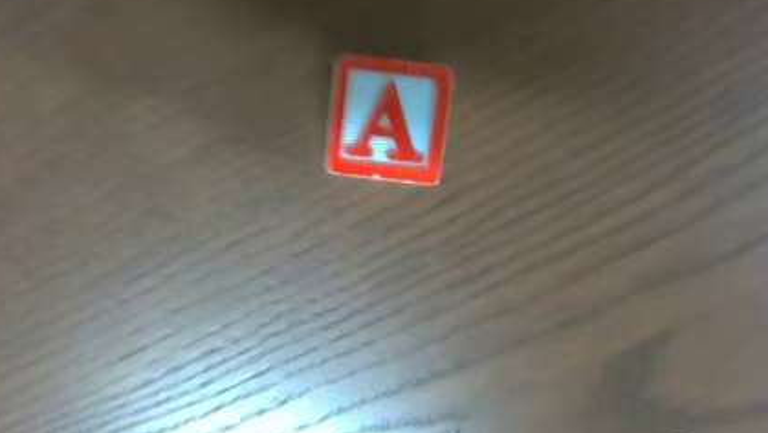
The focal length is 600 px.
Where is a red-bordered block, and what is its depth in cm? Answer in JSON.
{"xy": [391, 92], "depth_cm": 14.7}
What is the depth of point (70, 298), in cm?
18.5
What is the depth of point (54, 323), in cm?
18.6
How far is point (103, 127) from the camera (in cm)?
17.5
